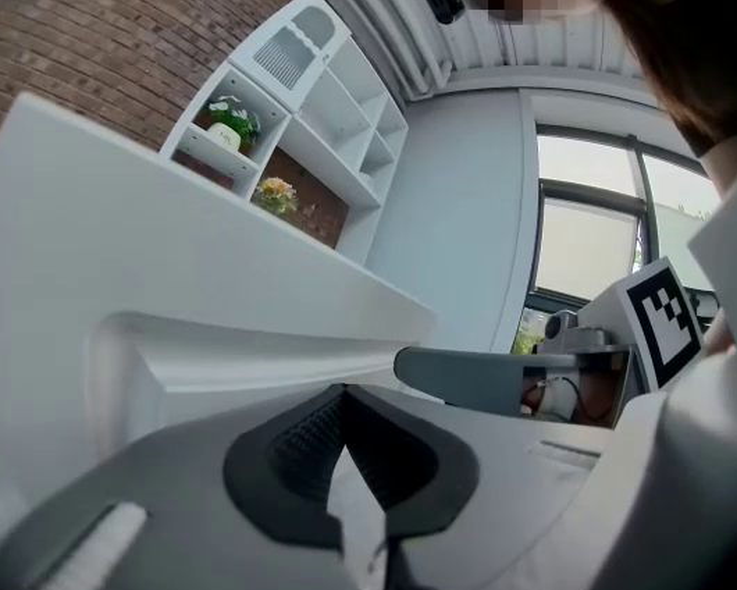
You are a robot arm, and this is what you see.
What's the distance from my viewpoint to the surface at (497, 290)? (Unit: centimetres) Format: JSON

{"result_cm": 110.3}

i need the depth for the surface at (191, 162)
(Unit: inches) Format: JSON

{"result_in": 22.3}

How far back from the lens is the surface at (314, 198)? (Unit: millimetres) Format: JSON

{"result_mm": 1149}

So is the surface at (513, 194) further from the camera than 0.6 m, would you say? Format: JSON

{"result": true}

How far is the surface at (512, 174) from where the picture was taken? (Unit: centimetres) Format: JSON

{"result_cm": 115.6}

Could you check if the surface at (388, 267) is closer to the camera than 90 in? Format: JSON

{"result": true}

